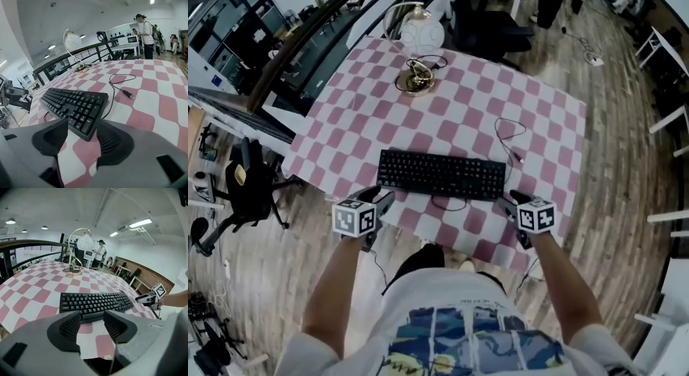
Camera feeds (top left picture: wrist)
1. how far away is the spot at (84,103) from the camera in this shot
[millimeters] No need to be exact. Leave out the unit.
187
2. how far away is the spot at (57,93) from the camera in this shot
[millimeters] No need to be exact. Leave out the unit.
294
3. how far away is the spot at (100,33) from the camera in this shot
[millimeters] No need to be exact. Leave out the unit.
757
